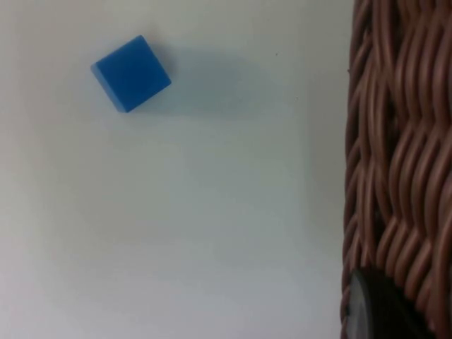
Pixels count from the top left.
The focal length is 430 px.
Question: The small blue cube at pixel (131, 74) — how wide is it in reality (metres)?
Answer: Approximately 0.035 metres.

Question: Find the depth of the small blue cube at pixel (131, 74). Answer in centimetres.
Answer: Approximately 23.7 centimetres.

